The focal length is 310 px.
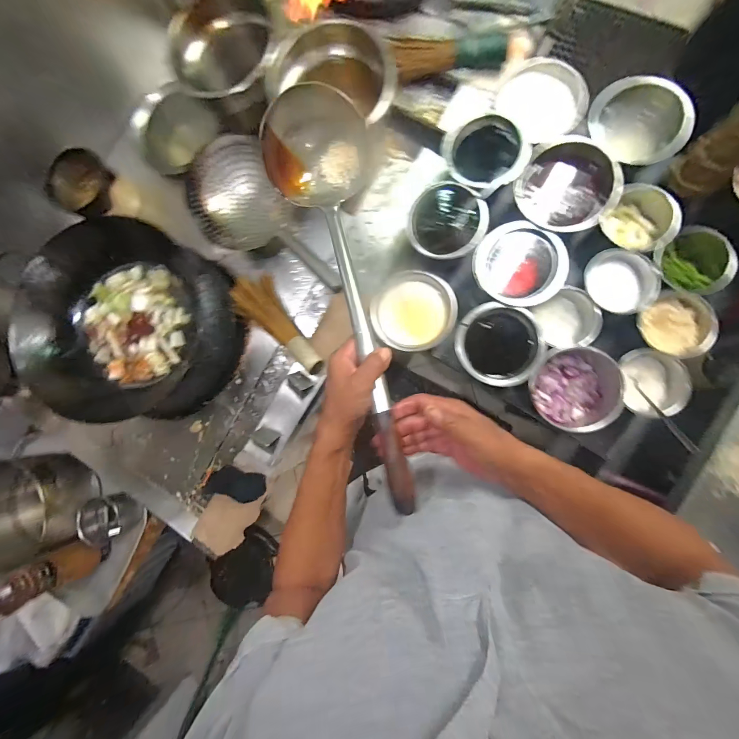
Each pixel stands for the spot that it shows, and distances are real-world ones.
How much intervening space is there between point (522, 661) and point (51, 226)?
1289mm

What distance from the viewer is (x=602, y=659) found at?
17.8 cm

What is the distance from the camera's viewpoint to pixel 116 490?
84.4cm

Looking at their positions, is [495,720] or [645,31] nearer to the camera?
[495,720]

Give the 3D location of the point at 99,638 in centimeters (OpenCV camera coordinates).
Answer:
(-110.1, 109.6, 127.7)

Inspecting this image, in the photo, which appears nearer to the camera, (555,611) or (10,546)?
(555,611)

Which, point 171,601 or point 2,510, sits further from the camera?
point 171,601

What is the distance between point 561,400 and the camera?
635 mm

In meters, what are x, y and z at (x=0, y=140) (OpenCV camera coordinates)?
(-0.842, -0.521, 0.715)

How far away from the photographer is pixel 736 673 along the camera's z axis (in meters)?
0.17

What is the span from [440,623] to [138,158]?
116.1cm

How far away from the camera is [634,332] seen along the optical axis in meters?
0.59

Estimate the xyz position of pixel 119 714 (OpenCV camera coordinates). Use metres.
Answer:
(-1.045, 1.443, 1.312)

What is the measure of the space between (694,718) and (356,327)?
1.194ft

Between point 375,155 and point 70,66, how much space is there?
2.571 ft

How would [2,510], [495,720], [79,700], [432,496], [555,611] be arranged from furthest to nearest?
1. [79,700]
2. [2,510]
3. [432,496]
4. [555,611]
5. [495,720]

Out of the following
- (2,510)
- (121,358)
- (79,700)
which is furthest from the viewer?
(79,700)

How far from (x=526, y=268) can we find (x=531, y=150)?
0.23 meters

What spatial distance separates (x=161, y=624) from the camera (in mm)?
1475

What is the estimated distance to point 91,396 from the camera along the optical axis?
0.70 m

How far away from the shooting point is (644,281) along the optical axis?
1.972 feet

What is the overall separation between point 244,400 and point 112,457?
40.1cm

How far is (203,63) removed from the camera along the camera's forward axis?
646 mm
